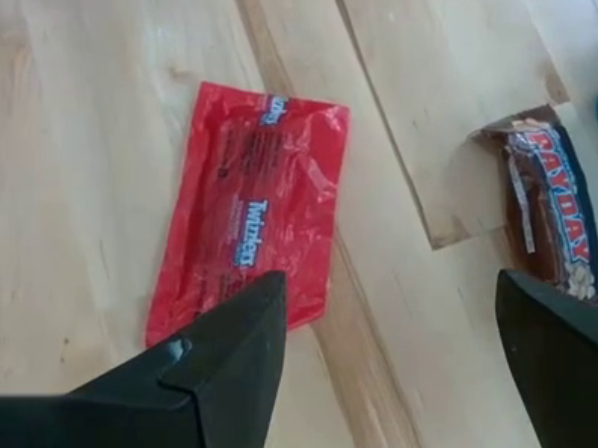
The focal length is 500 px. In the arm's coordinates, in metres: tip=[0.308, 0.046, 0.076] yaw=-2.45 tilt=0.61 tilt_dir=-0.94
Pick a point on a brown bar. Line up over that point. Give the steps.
Brown bar: pixel (551, 208)
Spot straight below the gripper: (377, 315)
Offset right in the picture ~ 0.067 m
Offset up in the picture ~ 0.040 m
Picture right, in the arm's axes = (cos(yaw), sin(yaw)) = (cos(-2.45), sin(-2.45)) = (-0.770, -0.638)
Picture up, in the arm's axes = (-sin(yaw), cos(yaw)) = (0.638, -0.770)
Move = offset right * picture right + offset up * picture up = 0.067 * (-0.770, -0.638) + 0.040 * (0.638, -0.770) = (-0.026, -0.074) m
Target = tip + move = (0.308, 0.046) + (-0.026, -0.074) = (0.282, -0.028) m
Length of the move = sqrt((-0.026)**2 + (-0.074)**2) = 0.078 m
Lined up to begin with (within 0.02 m)? 0.078 >= 0.02, so no
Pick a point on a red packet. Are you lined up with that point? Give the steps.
Red packet: pixel (252, 224)
Spot straight below the gripper: (377, 315)
Offset right in the picture ~ -0.049 m
Offset up in the picture ~ 0.034 m
Picture right, in the arm's axes = (cos(yaw), sin(yaw)) = (cos(-2.45), sin(-2.45)) = (-0.770, -0.638)
Picture up, in the arm's axes = (-sin(yaw), cos(yaw)) = (0.638, -0.770)
Move = offset right * picture right + offset up * picture up = -0.049 * (-0.770, -0.638) + 0.034 * (0.638, -0.770) = (0.059, 0.005) m
Target = tip + move = (0.308, 0.046) + (0.059, 0.005) = (0.367, 0.051) m
Length of the move = sqrt(0.059**2 + 0.005**2) = 0.059 m
Lined up (within 0.02 m)? 0.059 >= 0.02, so no
